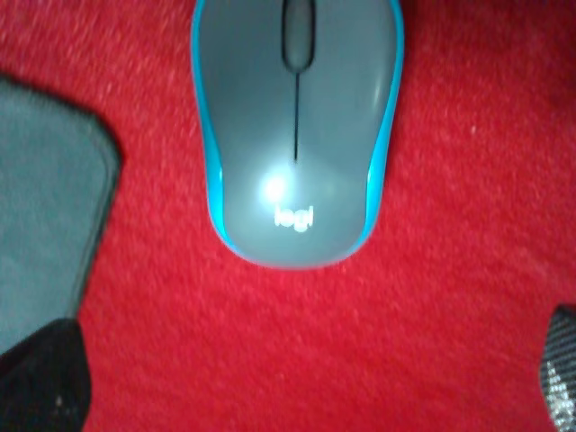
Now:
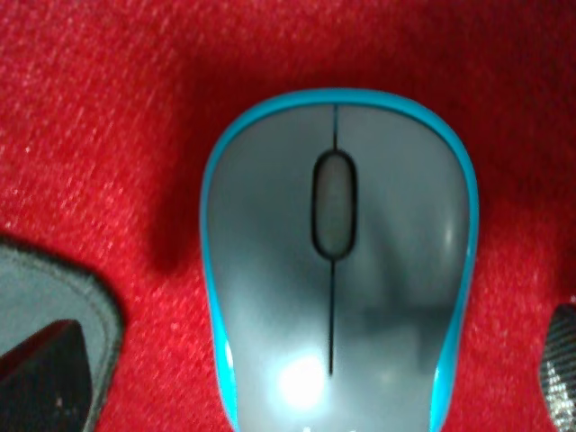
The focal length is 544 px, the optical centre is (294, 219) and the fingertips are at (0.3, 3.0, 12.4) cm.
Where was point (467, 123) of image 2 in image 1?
out of view
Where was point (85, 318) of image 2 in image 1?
[88, 155]
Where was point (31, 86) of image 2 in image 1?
out of view
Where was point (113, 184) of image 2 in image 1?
[113, 31]
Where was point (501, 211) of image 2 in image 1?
[421, 56]
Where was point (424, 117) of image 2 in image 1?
out of view
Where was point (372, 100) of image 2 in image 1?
out of view
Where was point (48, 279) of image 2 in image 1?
[56, 120]
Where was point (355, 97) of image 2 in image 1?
out of view
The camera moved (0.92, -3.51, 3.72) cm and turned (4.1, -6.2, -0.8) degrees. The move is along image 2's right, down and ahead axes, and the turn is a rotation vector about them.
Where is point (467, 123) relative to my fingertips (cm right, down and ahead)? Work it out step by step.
Match in image 1: out of view, so can't triangulate
Depth ≈ 11.8 cm
Right of the camera = (x − centre x) × depth / focal length = (467 − 294) × 11.8 / 544 = 3.8 cm
Down from the camera = (y − centre y) × depth / focal length = (123 − 219) × 11.8 / 544 = -2.1 cm
Offset = (right, down, depth) − fingertips = (3.8, -2.1, 11.8) − (0.3, 3.0, 12.4) = (3.5, -5.1, -0.6) cm
Would the fingertips close on that exact spot? no
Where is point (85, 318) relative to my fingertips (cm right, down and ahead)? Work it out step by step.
Match in image 1: (88, 155)
Lens distortion: small
With the camera's turn undone = (88, 155) rotated by (-4.1, 6.2, 0.8) degrees = (155, 193)
Disparity in y = 193 − 318 = -125 px
Pixels from centre = 193 − 219 = -26 px
Depth = (focal length × move down − pixels from centre × move ahead) / disparity = (544 × (-3.51) − (-26) × 3.72) / (-125) = (-1909.44 − (-96.72)) / (-125) = -1812.72 / (-125) = 14.5 cm
Right of the camera = (x − centre x) × depth / focal length = (85 − 294) × 14.5 / 544 = -5.6 cm
Down from the camera = (y − centre y) × depth / focal length = (318 − 219) × 14.5 / 544 = 2.6 cm
Offset = (right, down, depth) − fingertips = (-5.6, 2.6, 14.5) − (0.3, 3.0, 12.4) = (-5.9, -0.4, 2.1) cm
Would the fingertips close on that exact spot? no
